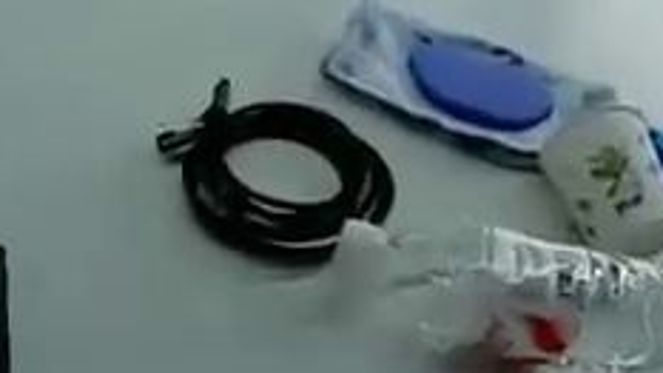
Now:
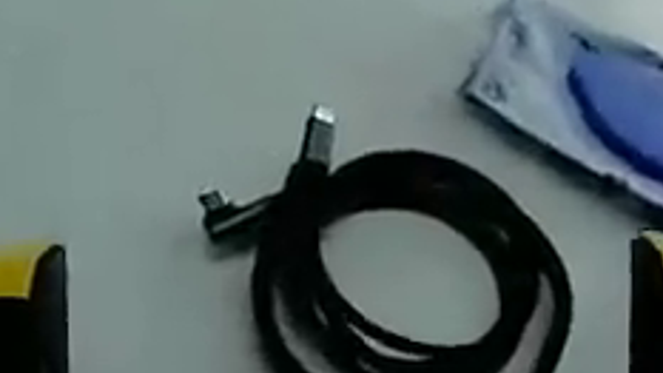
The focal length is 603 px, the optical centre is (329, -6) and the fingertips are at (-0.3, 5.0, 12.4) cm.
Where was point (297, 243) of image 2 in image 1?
[209, 150]
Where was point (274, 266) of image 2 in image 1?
[196, 162]
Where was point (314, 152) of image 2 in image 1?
[219, 103]
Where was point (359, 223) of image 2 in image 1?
[249, 145]
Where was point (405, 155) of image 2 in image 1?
[278, 105]
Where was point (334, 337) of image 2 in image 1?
[233, 199]
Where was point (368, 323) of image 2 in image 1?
[252, 189]
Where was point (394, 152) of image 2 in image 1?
[270, 103]
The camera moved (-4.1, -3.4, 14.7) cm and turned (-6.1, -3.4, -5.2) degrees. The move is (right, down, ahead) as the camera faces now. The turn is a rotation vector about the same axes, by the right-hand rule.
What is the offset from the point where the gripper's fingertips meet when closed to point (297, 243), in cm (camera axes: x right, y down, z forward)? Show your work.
In image 1: (209, 150)
Lens distortion: significant, but it mostly cancels in the depth
Corrected for the turn = (209, 150) rotated by (6.1, 3.4, 5.2) degrees = (238, 72)
Shift in y = 72 - 243 = -171 px
Pixels from centre = 72 - (-6) = 78 px
Depth = (focal length * move down - pixels from centre * move ahead) / shift = (603 * (-3.4) - 78 * 14.7) / (-171) = (-2050.2 - 1146.6) / (-171) = -3196.8 / (-171) = 18.7 cm
Right of the camera ~ -1.1 cm
Down from the camera ~ 8.2 cm
Offset = (right, down, depth) - fingertips = (-1.1, 8.2, 18.7) - (-0.3, 5.0, 12.4) = (-0.8, 3.2, 6.3) cm
Is that point where the fingertips would close? no
